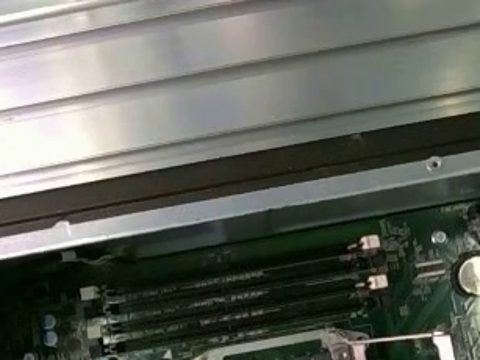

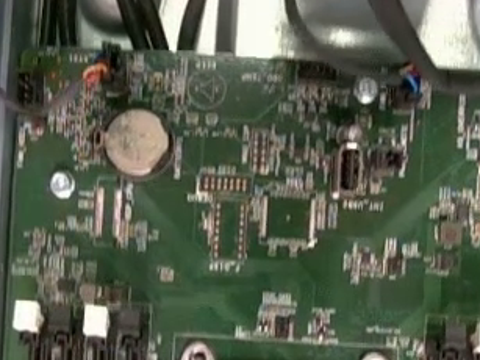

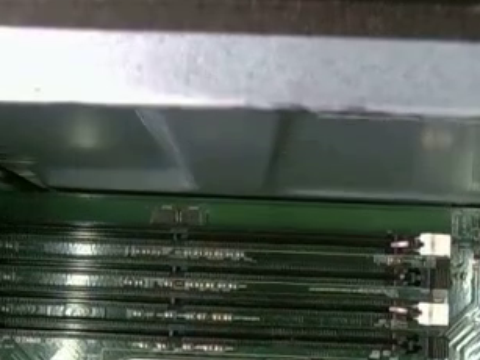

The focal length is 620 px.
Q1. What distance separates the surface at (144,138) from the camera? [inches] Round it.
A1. 6

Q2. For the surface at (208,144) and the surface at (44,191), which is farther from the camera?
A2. surface at (44,191)

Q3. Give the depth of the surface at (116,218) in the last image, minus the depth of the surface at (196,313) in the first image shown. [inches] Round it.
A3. -5

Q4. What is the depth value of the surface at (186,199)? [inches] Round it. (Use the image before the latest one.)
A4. 8

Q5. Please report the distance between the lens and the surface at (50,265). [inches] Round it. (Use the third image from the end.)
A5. 12

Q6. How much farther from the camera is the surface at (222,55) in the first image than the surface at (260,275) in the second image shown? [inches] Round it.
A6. 7

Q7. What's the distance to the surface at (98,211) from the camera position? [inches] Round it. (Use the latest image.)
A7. 8

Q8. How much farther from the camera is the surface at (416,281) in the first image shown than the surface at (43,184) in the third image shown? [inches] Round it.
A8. 5

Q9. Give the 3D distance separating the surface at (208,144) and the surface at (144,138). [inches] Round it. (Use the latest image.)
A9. 1

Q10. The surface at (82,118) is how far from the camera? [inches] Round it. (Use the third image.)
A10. 5

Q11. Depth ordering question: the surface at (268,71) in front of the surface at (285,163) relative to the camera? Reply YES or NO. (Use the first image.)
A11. NO.

